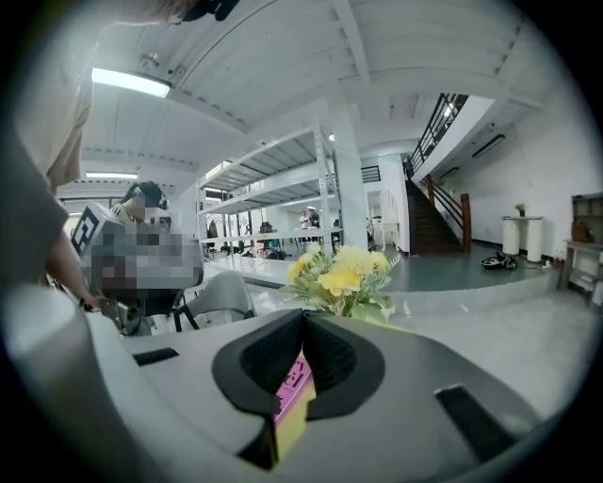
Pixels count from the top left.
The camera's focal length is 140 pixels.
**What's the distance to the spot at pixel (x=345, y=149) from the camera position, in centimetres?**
Its depth is about 130.4 cm.

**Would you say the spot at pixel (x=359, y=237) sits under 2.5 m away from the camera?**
yep

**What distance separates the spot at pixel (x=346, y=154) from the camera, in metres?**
About 1.306 m from the camera.

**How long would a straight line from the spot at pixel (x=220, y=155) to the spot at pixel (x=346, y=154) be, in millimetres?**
Estimated: 2594 mm.

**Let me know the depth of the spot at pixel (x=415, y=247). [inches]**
Roughly 110.4 in from the viewpoint.

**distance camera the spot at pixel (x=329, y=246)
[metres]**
Roughly 1.021 m.

